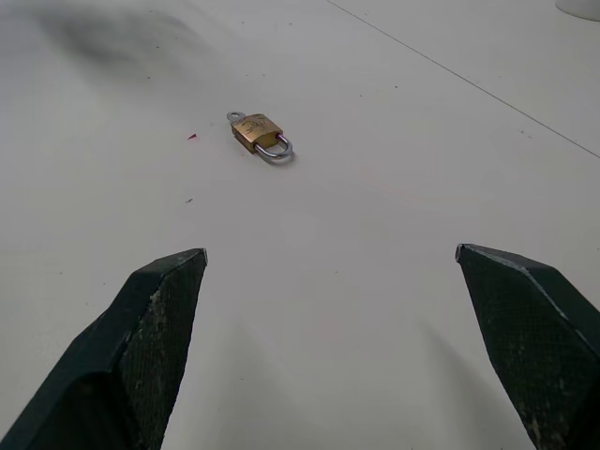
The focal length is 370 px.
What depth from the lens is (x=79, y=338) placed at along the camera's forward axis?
0.200 feet

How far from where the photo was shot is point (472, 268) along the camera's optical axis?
9.5cm

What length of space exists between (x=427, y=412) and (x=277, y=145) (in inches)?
6.18

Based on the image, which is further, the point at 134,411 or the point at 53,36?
the point at 53,36

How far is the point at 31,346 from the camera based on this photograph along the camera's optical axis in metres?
0.137

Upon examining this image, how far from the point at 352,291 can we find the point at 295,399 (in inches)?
2.04

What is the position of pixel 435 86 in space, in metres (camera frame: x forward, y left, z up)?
(0.274, -0.105, 0.103)

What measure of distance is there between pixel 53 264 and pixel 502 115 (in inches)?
11.09

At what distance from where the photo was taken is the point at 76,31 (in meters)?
0.301

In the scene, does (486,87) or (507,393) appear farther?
(486,87)

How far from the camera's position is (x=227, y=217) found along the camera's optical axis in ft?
0.597

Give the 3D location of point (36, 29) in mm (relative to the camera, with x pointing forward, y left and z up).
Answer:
(297, 209, 158)

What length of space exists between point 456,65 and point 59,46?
0.313 m

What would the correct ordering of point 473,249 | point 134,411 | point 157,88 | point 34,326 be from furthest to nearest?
point 157,88 > point 34,326 > point 473,249 > point 134,411

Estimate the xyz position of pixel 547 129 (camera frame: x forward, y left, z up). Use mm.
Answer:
(246, -169, 63)

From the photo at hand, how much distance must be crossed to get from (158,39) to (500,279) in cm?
31.4

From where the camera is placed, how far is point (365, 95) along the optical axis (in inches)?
10.23

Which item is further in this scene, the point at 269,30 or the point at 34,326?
the point at 269,30

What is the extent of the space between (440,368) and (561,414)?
0.197 feet

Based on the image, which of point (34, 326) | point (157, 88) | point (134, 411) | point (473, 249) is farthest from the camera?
point (157, 88)

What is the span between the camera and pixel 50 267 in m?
0.159

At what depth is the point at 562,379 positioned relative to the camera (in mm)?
62

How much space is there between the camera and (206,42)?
0.300 m
